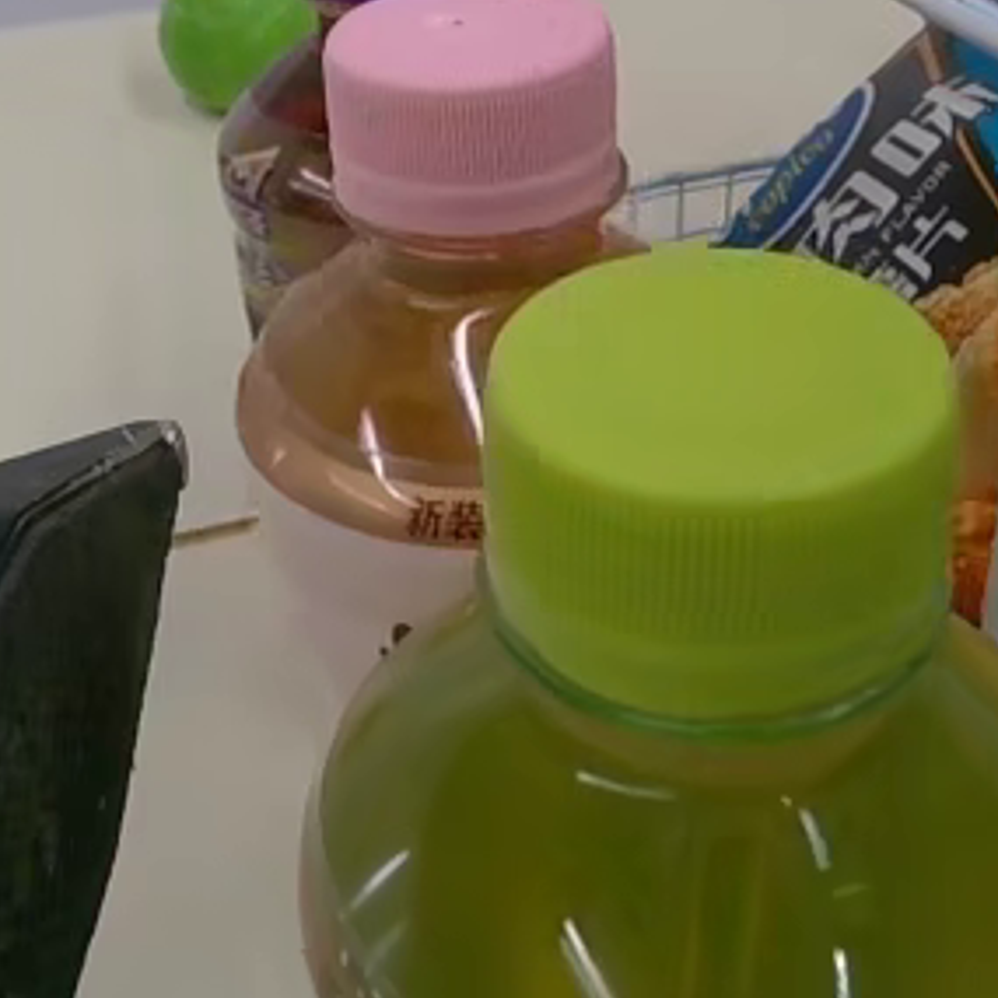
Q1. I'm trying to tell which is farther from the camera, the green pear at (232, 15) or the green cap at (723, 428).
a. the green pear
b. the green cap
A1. a. the green pear

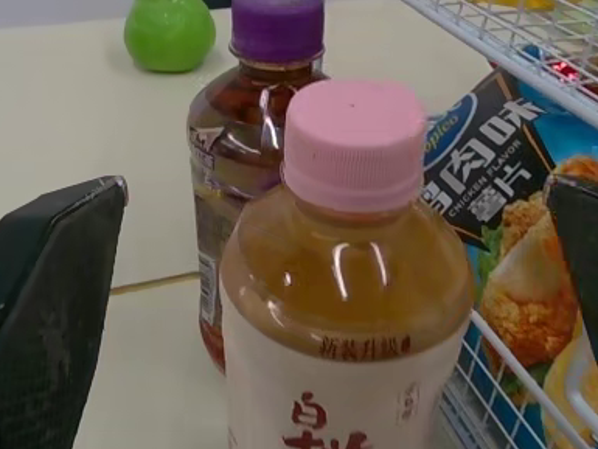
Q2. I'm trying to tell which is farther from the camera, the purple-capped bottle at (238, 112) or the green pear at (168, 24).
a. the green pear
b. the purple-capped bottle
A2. a. the green pear

